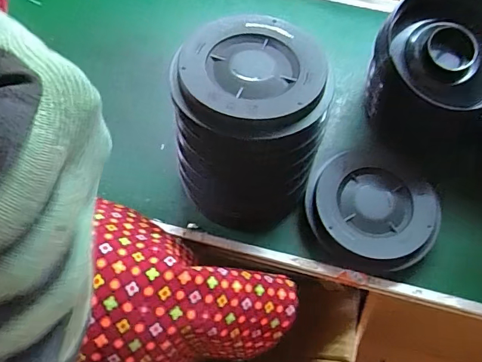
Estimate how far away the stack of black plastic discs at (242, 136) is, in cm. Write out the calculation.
Opposite edges: (251, 14), (251, 230)
Actual span ≈ 18.6 cm
Span in pixels = 230 - 14 = 216 px
Focal length ≈ 430 px
Distance = focal length × actual span / span in pixels = 430 × 18.6 / 216 = 37.0 cm
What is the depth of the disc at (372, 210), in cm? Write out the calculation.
Opposite edges: (305, 210), (441, 210)
Actual span ≈ 12.8 cm
Span in pixels = 441 - 305 = 136 px
Distance = focal length × actual span / span in pixels = 430 × 12.8 / 136 = 40.5 cm
